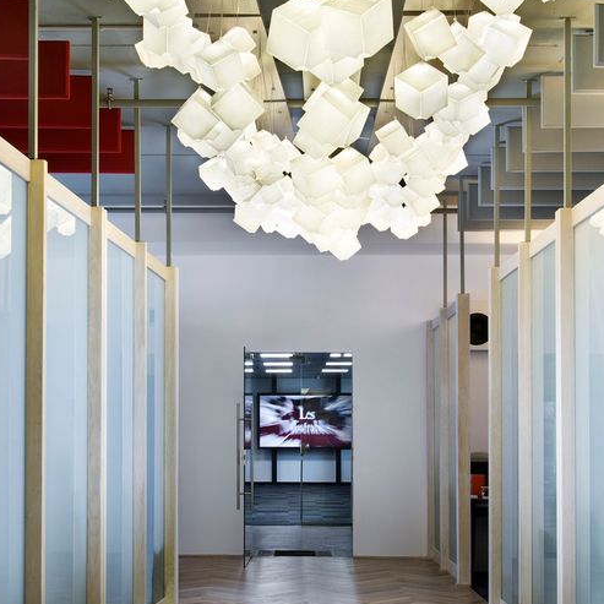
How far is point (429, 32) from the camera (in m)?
4.477
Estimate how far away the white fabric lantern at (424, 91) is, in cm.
510.9
